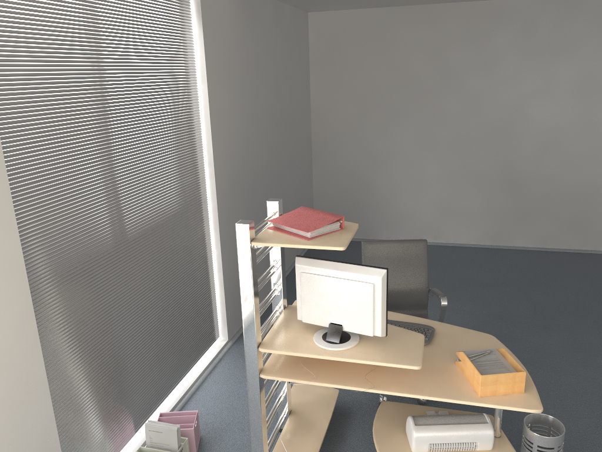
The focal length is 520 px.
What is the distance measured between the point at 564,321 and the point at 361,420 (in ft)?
7.87

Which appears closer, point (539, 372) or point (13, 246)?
point (13, 246)

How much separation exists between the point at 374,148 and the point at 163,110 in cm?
386

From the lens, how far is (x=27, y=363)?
2.34 metres

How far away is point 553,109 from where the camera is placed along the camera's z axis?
6.15 meters

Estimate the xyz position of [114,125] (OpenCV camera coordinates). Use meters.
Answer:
(-1.07, -0.57, 2.99)

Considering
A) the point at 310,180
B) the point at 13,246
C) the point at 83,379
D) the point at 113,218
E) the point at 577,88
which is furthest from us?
the point at 310,180

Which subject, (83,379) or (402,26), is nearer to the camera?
(83,379)

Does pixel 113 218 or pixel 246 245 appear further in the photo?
pixel 113 218

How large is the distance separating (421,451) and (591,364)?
208 centimetres

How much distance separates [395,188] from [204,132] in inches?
138

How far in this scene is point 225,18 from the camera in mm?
4209

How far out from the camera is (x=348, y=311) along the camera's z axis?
2.71 meters

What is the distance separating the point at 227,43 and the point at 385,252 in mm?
2124

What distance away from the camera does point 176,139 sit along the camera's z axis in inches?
145

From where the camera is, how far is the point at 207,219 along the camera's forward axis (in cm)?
420

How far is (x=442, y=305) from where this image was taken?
3491 mm

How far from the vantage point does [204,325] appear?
4249mm

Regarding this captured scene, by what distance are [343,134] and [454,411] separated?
4.44 m

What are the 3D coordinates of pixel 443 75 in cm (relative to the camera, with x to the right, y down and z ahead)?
(174, -184, 637)

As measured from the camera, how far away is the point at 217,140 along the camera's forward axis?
13.7 feet

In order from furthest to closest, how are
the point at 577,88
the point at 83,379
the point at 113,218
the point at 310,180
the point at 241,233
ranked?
1. the point at 310,180
2. the point at 577,88
3. the point at 113,218
4. the point at 83,379
5. the point at 241,233

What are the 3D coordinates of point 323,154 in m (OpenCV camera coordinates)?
(0.30, -0.97, 7.05)
